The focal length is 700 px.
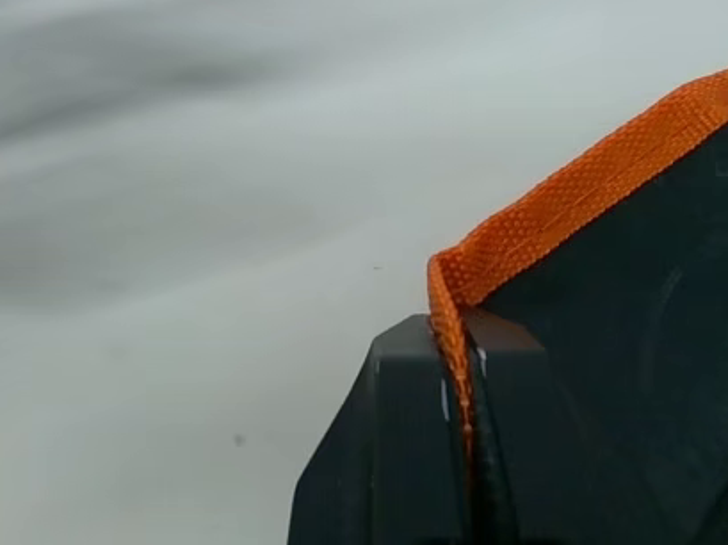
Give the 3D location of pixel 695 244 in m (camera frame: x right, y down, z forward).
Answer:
(0.057, -0.005, 0.118)

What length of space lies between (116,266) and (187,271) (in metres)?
0.017

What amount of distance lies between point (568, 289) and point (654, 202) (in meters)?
0.027

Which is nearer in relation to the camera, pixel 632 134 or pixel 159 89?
pixel 632 134

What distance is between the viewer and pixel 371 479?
6.2cm

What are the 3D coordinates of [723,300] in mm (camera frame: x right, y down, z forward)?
(59, 5, 113)

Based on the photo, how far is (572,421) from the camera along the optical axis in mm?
66

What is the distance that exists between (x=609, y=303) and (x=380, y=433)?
0.197 ft

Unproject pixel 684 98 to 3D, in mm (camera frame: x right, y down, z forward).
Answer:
(61, -33, 131)

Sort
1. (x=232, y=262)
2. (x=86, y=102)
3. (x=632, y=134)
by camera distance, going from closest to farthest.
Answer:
(x=632, y=134)
(x=232, y=262)
(x=86, y=102)

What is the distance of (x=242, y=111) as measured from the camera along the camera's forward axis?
0.642 ft

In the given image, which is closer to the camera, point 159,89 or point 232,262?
point 232,262

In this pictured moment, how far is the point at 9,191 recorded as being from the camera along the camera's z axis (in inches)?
6.95

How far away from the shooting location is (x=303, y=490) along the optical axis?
0.064 m

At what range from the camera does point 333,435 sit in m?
0.069

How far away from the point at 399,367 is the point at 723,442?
0.059 m

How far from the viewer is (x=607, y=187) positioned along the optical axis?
0.121 metres

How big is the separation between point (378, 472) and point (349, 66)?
166 mm

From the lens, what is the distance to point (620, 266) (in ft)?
0.375

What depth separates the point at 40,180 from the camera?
0.587ft

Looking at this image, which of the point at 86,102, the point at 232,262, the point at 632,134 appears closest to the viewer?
the point at 632,134
